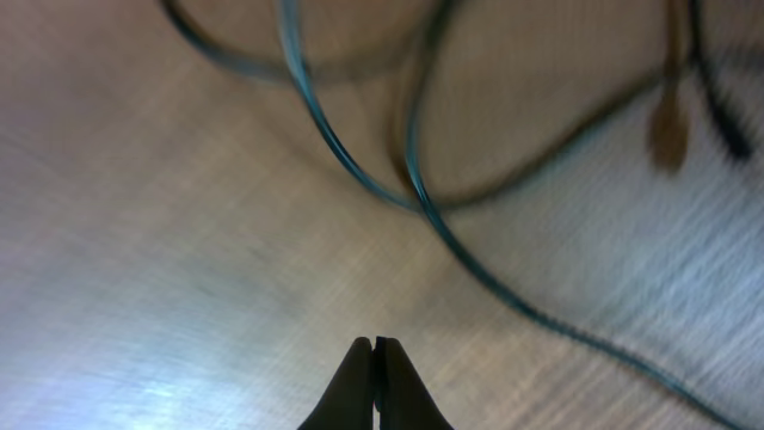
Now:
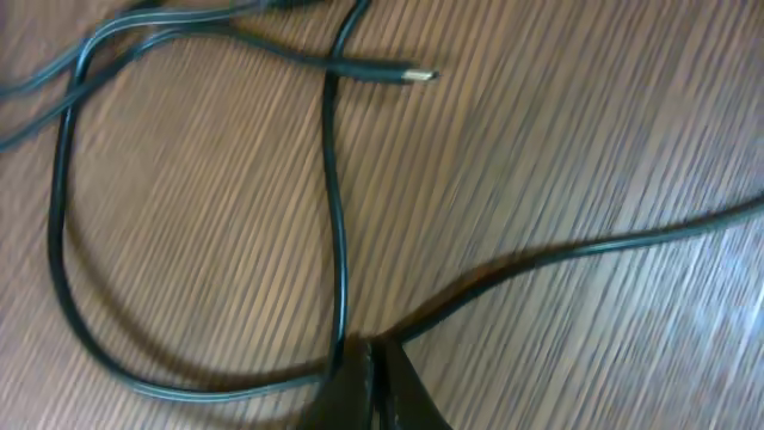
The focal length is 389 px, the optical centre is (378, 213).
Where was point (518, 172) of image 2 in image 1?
out of view
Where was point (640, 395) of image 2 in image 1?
out of view
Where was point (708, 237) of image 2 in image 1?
out of view
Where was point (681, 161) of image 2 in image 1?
out of view
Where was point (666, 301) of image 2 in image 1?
out of view
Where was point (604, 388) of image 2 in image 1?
out of view
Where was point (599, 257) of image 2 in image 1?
out of view
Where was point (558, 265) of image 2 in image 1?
out of view
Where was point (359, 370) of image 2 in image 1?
on the gripper
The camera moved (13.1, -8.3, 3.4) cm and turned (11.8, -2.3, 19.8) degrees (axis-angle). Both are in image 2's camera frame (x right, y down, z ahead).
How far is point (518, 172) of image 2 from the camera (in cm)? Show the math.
Same point in image 1: out of view, so can't triangulate
Estimated depth: about 10.6 cm
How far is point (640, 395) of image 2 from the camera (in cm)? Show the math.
Same point in image 1: out of view, so can't triangulate
Estimated depth: about 9.4 cm
